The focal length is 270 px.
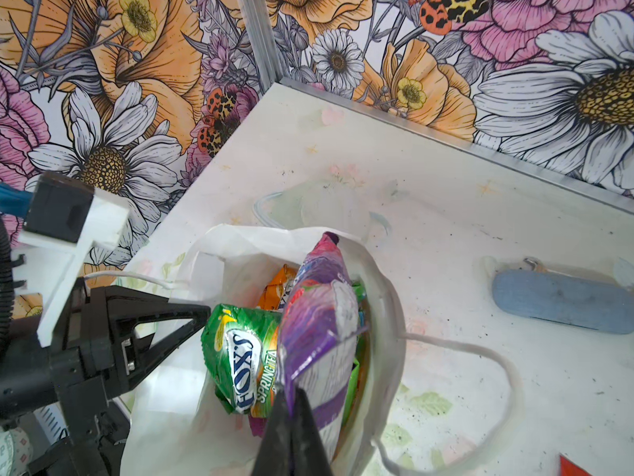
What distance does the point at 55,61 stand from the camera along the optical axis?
35.3 centimetres

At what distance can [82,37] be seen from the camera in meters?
0.369

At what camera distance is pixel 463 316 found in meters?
0.425

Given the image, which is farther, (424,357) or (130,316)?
(424,357)

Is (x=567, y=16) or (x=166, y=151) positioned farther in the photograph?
(x=166, y=151)

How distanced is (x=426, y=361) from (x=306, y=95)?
1.899ft

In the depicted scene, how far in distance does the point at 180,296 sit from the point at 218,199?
1.242ft

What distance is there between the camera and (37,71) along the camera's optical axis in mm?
342

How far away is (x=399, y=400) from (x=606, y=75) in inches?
18.84

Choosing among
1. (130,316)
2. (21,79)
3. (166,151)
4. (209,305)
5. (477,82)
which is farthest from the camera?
(166,151)

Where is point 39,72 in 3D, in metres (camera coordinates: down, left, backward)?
(-0.215, 0.386, -0.344)

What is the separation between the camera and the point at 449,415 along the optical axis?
0.377 metres

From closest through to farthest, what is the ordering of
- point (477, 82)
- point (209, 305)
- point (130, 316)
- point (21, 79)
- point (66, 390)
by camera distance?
point (66, 390) < point (130, 316) < point (209, 305) < point (21, 79) < point (477, 82)

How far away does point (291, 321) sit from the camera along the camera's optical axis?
0.098 metres

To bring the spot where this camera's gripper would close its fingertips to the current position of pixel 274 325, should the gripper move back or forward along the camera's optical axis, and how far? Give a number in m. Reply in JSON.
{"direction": "forward", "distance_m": 0.136}

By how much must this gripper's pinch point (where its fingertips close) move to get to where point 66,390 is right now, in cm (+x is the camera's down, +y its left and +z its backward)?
(2.5, 13.1, -4.2)

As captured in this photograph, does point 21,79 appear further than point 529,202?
No

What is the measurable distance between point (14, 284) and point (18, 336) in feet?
0.119

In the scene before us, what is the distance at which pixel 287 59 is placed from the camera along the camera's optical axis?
2.198 feet

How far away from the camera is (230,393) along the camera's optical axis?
8.96 inches

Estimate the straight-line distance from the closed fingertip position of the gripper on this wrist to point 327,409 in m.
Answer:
0.015

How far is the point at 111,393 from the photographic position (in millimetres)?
168

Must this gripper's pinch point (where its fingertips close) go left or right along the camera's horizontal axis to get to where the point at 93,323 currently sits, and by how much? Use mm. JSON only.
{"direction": "left", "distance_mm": 136}

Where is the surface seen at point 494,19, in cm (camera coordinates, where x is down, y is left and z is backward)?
(-27.6, -23.6, -40.5)

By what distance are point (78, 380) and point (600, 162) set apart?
0.690m

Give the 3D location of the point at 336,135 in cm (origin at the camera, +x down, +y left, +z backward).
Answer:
(-20.5, -3.7, -59.3)

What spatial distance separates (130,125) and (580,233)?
2.538 feet
